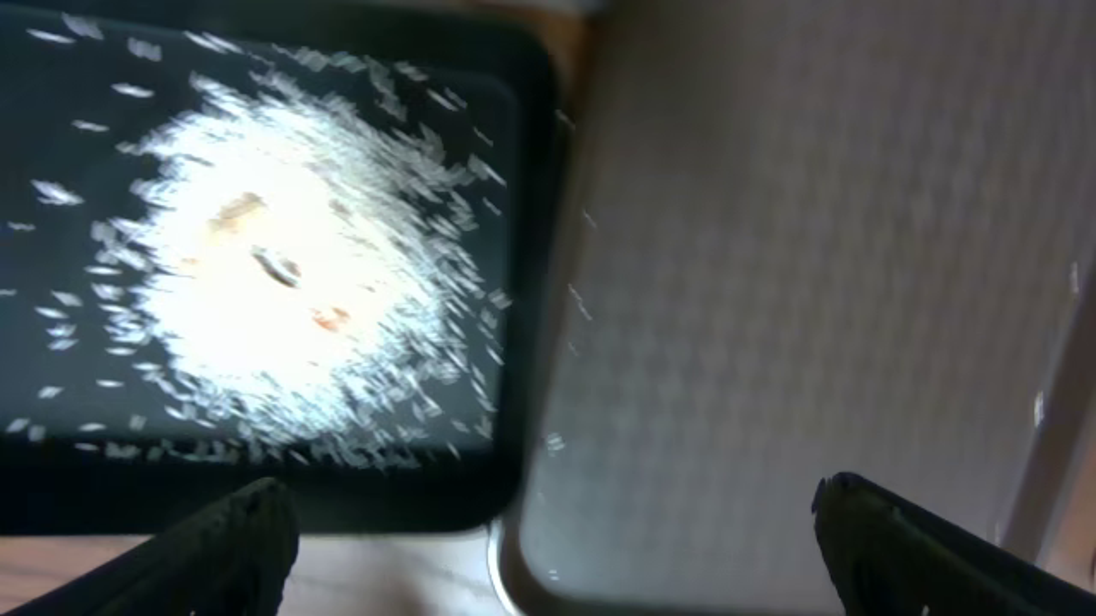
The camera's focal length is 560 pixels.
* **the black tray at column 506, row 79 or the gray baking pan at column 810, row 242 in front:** The black tray
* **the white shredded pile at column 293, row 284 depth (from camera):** 220 millimeters
